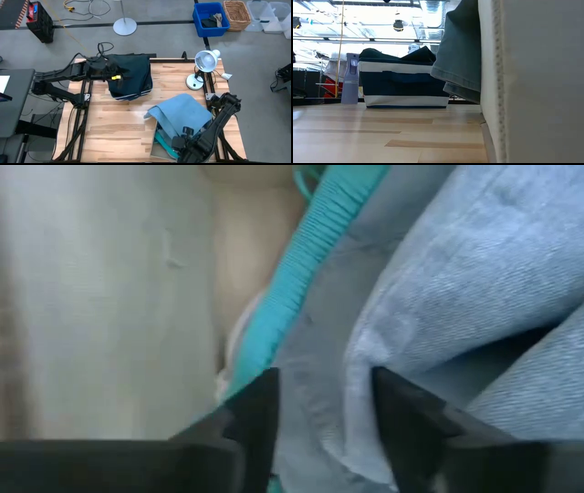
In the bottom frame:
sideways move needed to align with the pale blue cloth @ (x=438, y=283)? Right by 3.6 centimetres.
